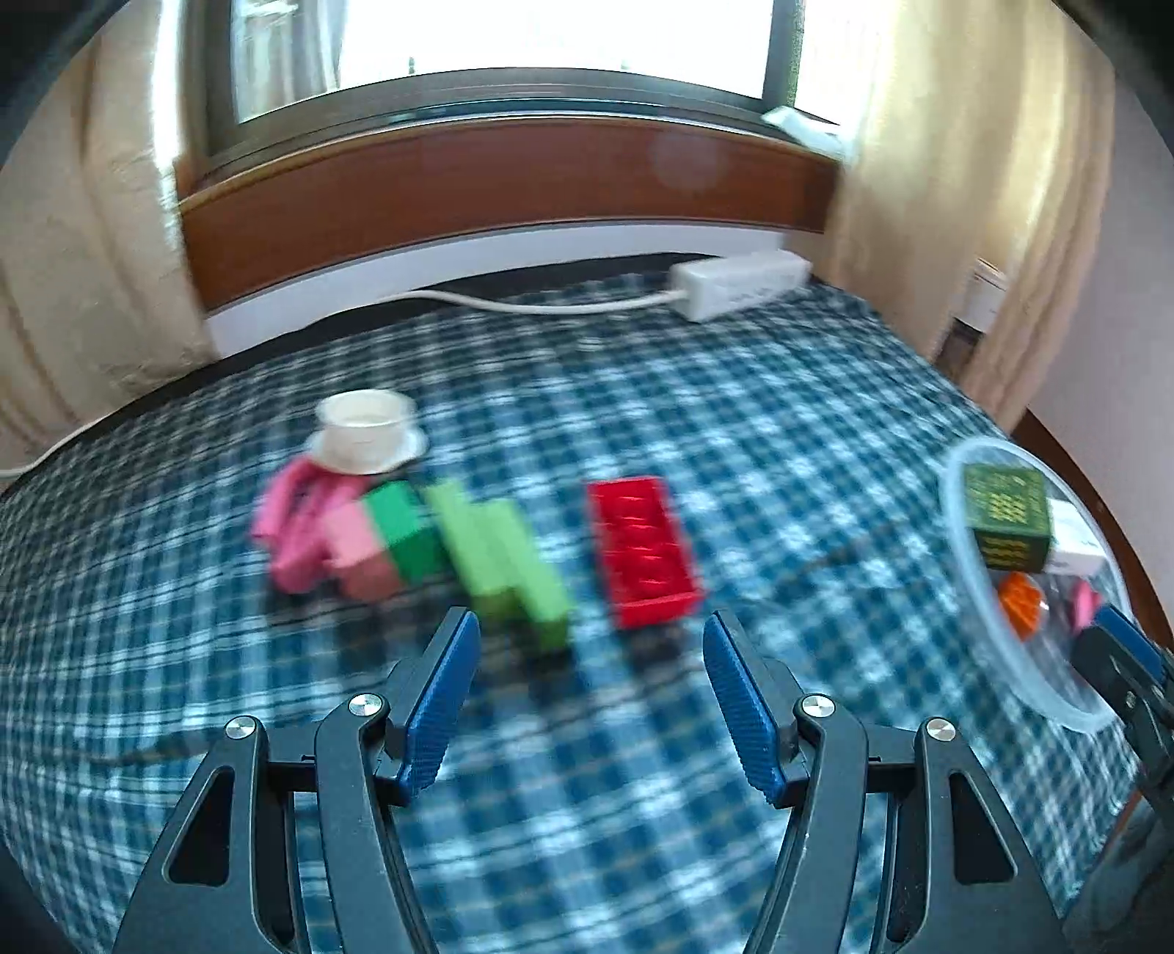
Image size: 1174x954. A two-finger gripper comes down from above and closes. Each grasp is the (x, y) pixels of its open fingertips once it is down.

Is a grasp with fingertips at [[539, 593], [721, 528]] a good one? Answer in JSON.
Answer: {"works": false, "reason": "blocked"}

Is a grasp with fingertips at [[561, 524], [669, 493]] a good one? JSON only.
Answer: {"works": true}

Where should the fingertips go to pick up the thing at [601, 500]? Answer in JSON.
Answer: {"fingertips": [[572, 569], [693, 548]]}

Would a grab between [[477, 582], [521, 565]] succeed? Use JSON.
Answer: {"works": false, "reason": "too_narrow"}

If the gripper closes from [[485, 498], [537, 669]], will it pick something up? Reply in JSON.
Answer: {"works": true}

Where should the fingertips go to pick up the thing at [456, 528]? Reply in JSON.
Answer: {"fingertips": [[442, 598], [555, 549]]}

